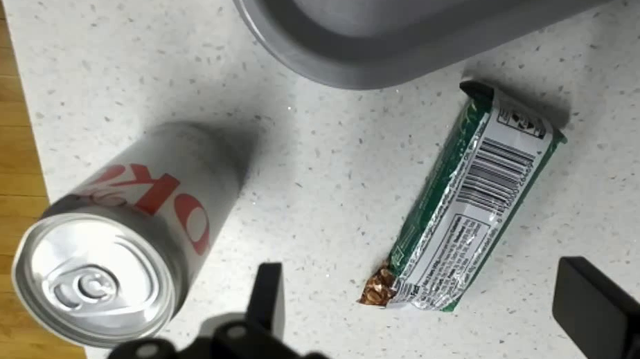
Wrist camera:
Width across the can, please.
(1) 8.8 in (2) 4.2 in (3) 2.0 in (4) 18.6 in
3
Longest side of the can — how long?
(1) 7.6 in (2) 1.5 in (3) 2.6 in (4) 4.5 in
4
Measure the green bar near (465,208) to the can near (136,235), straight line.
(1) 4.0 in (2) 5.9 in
2
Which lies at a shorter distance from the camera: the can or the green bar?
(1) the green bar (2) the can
2
